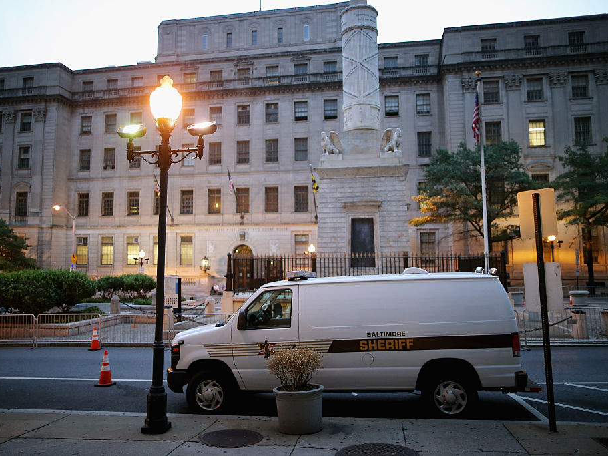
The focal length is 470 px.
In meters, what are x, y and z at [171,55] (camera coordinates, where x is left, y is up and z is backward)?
(14.15, 18.43, -50.18)

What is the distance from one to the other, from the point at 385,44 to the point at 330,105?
331 inches

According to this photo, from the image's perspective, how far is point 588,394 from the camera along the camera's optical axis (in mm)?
8839

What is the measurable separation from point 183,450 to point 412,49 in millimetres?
46472

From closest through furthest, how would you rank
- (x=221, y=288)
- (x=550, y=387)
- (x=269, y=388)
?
1. (x=550, y=387)
2. (x=269, y=388)
3. (x=221, y=288)

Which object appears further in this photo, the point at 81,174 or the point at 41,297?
the point at 81,174

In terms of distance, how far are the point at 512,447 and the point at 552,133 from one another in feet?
134

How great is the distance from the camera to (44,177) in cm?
4625

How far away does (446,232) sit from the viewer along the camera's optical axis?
4169 centimetres

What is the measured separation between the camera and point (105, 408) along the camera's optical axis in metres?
8.39

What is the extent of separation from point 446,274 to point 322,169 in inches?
542

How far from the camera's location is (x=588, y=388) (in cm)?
923

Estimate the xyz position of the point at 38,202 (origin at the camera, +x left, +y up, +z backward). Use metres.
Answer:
(26.00, 2.49, -46.03)

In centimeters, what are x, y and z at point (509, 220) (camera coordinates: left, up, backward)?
(-1713, 61, -3937)

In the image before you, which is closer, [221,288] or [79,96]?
[221,288]

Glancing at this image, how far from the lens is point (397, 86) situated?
4448 cm

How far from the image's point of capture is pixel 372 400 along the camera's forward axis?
8741 millimetres

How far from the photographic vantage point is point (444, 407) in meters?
7.28

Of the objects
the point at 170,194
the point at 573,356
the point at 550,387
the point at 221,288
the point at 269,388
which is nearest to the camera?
the point at 550,387

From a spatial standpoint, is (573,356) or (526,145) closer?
(573,356)

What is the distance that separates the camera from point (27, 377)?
11.1m

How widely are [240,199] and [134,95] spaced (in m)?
15.5

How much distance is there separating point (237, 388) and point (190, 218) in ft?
127
